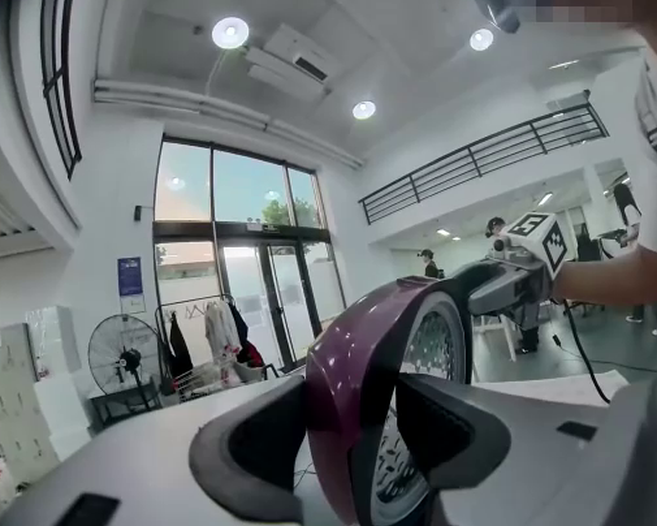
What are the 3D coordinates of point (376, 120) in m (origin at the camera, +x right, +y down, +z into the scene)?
(1.161, -3.751, 4.496)

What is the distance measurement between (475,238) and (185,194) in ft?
25.212

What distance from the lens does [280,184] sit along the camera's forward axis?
14.461 ft

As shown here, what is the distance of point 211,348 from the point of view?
2.374 m

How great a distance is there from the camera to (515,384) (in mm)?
446

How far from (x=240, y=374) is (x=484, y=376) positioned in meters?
2.666

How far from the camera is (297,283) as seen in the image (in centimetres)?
396.0

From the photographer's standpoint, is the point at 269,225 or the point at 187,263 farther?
the point at 269,225

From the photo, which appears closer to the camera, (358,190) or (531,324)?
(531,324)

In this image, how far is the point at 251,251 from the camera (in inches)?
136.55

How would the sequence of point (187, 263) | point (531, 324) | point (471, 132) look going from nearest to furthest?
1. point (531, 324)
2. point (187, 263)
3. point (471, 132)

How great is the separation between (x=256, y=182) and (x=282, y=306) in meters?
2.596

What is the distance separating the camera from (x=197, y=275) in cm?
271.4

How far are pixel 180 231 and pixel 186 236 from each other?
125mm

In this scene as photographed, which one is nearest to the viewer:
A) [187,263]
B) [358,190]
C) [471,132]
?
[187,263]

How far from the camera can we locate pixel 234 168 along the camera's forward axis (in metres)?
3.680

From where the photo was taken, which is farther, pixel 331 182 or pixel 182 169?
pixel 331 182

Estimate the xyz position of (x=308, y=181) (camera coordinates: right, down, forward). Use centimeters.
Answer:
(-54.2, -217.7, 514.6)

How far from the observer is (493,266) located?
227 millimetres

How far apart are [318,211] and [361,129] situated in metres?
2.520

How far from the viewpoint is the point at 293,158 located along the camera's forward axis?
461.7 centimetres

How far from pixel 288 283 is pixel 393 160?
4300 mm

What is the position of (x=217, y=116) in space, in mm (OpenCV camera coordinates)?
(-2152, -2810, 3135)
